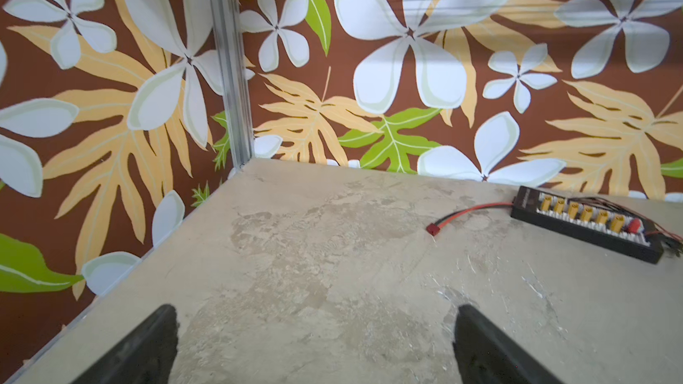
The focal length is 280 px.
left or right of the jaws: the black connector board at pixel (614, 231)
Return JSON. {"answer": "right"}
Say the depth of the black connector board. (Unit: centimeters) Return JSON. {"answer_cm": 33.7}
